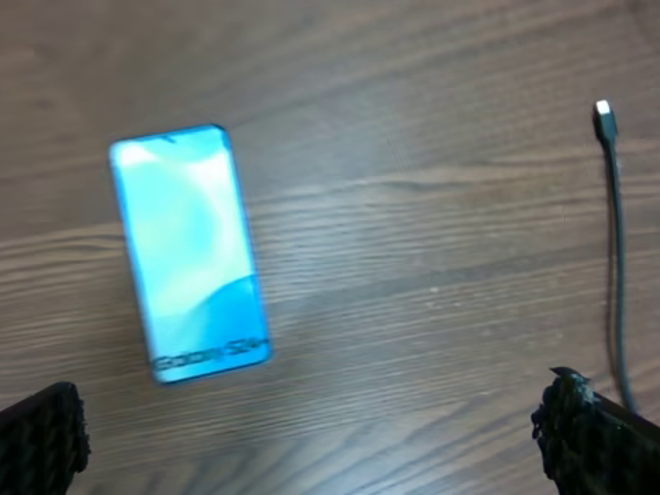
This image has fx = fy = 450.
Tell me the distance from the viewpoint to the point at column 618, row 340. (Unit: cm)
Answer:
33.5 cm
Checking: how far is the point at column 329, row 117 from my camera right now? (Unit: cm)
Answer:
30.8 cm
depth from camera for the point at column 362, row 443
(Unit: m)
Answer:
0.300 m
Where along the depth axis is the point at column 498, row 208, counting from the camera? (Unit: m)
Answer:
0.326 m
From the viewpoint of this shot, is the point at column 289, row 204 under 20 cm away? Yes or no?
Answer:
no
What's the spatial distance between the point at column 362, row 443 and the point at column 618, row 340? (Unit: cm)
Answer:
20.0 cm
